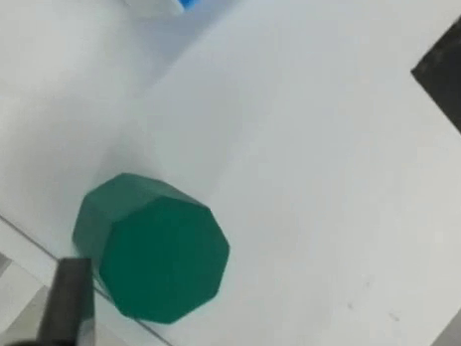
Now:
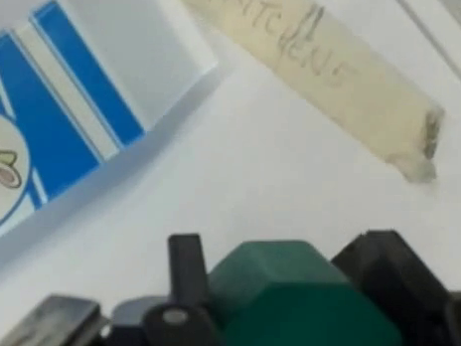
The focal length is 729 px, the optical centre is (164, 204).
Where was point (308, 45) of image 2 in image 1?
out of view
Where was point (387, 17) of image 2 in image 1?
out of view
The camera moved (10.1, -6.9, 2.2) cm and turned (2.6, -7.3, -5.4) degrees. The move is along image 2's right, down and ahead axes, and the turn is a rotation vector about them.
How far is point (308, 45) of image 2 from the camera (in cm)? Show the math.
Match in image 1: out of view, so can't triangulate
Estimated depth ≈ 22.0 cm
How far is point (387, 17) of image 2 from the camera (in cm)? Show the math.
Match in image 1: out of view, so can't triangulate
Estimated depth ≈ 22.2 cm
